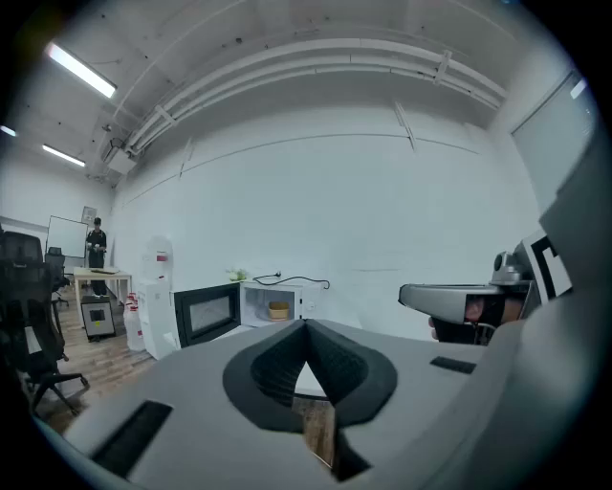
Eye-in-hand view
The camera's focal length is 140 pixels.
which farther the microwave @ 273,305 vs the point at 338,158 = point at 338,158
